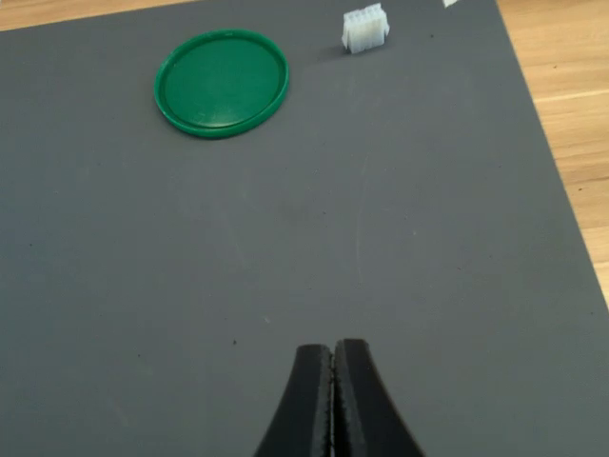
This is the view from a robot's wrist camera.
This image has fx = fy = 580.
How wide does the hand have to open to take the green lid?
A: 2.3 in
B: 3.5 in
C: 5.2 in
B: 3.5 in
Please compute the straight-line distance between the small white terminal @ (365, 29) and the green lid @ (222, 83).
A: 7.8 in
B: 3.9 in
B: 3.9 in
